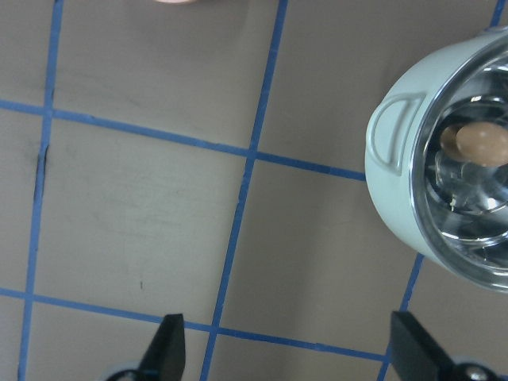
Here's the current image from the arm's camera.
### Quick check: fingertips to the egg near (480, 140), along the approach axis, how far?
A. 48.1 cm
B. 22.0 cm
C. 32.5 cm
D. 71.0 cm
B. 22.0 cm

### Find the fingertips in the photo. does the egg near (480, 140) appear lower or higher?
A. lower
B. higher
B. higher

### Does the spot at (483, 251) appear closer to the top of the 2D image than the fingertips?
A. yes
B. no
A. yes

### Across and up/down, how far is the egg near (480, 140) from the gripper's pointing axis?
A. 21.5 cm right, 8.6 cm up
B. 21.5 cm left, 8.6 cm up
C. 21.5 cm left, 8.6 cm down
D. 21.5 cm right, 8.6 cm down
A. 21.5 cm right, 8.6 cm up

